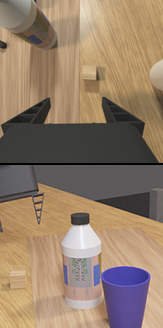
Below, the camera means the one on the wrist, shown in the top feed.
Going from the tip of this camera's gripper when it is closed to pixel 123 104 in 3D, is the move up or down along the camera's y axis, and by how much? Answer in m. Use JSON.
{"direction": "down", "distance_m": 0.022}

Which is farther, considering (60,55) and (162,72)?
(60,55)

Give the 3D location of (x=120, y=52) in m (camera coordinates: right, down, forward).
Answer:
(0.084, -0.063, 0.241)

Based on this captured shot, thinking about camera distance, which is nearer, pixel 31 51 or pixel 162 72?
pixel 162 72

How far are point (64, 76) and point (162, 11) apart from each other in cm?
25.0

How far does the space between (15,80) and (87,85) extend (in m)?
0.18

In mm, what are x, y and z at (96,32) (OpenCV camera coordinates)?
(33, -112, 249)

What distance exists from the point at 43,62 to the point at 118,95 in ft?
0.62

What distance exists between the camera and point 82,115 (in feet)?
0.81

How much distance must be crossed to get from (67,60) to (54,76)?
0.160 ft

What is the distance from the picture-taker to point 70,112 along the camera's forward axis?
25.1 centimetres

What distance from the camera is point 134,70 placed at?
0.24 metres

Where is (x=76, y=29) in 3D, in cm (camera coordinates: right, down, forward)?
(-1.2, -11.9, 25.4)

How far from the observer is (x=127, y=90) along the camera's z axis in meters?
0.24

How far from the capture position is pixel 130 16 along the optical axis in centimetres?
24.0

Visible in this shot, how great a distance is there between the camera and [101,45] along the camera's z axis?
247 mm

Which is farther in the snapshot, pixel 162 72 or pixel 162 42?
pixel 162 42

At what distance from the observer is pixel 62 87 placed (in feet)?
0.84

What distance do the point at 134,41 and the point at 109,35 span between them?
2.15 inches

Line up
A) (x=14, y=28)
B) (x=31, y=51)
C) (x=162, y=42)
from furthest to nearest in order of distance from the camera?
1. (x=31, y=51)
2. (x=162, y=42)
3. (x=14, y=28)

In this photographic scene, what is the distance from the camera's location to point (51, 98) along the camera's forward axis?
0.26 meters

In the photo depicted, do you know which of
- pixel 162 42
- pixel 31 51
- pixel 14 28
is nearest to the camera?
pixel 14 28

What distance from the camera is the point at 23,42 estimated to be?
27.1cm

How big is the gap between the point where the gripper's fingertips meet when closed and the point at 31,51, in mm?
191

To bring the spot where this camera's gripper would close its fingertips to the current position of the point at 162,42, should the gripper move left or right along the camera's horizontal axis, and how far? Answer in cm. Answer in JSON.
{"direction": "right", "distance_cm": 17.5}

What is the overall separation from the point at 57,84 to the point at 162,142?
0.828ft

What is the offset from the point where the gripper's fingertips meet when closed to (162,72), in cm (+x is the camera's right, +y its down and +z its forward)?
(13.5, -4.2, 2.5)
